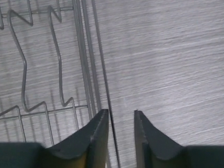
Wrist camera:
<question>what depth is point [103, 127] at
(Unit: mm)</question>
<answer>Somewhere near 119 millimetres.</answer>
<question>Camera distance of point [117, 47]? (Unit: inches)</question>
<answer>Estimated at 9.9 inches.</answer>
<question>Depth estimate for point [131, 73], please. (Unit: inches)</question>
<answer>I'd estimate 10.1 inches.</answer>
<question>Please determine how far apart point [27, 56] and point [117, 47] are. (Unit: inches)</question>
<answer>Straight line: 4.2 inches.</answer>
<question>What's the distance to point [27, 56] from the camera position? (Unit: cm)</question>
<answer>Roughly 24.6 centimetres.</answer>
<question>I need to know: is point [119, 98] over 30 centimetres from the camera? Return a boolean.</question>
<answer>false</answer>
